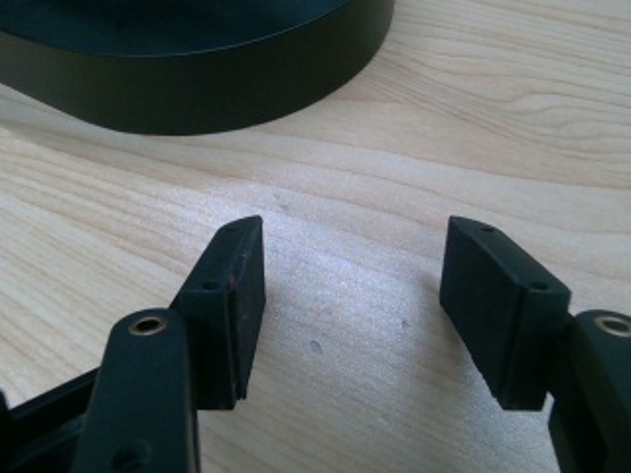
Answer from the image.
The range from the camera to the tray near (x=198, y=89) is 12.0 centimetres.
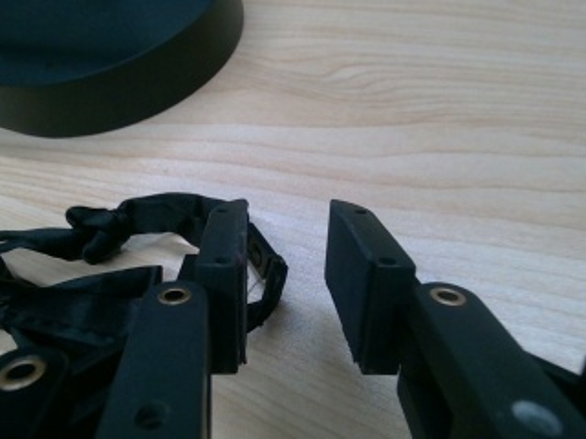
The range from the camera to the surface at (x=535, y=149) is 15.6 centimetres.
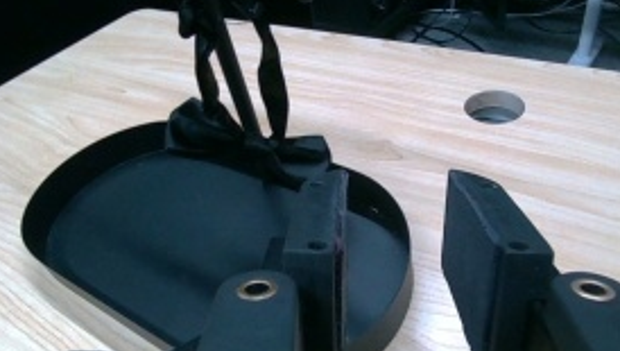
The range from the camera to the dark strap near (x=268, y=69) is 26.1 centimetres.
